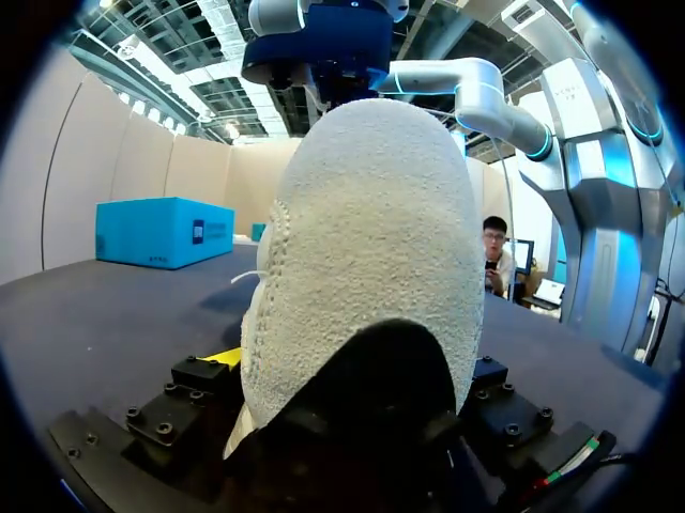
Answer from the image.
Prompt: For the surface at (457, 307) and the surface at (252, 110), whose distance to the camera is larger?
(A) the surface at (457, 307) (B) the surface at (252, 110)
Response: B

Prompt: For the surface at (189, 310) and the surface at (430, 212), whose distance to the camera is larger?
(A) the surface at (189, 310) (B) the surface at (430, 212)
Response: A

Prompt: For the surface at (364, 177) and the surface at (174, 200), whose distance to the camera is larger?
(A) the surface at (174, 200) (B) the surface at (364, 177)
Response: A

